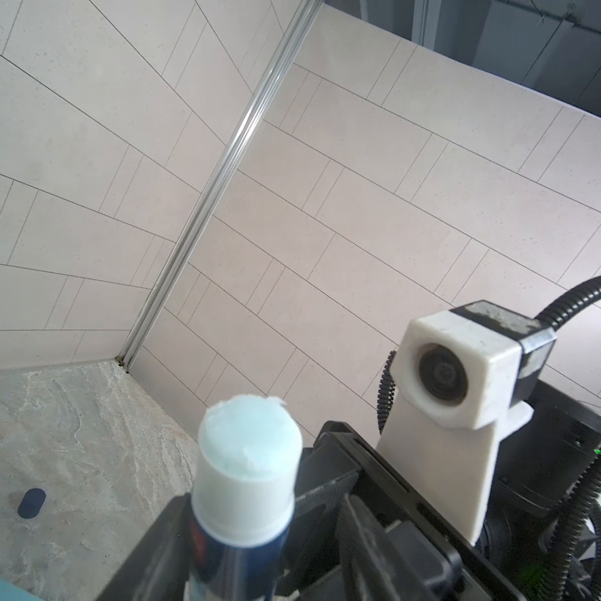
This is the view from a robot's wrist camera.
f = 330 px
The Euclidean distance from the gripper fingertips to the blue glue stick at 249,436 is 1.3 inches.
